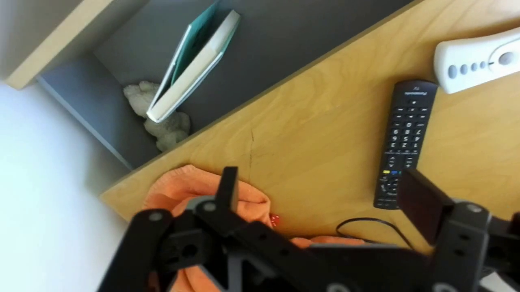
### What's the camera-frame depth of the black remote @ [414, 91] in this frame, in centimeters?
Close to 36.5 cm.

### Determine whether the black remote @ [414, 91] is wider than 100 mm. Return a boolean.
false

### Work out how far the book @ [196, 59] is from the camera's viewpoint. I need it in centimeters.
It's 40.5 cm away.

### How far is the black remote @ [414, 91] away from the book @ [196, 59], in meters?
It comes to 0.284 m.

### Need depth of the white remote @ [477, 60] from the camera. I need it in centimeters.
33.1 cm, roughly.

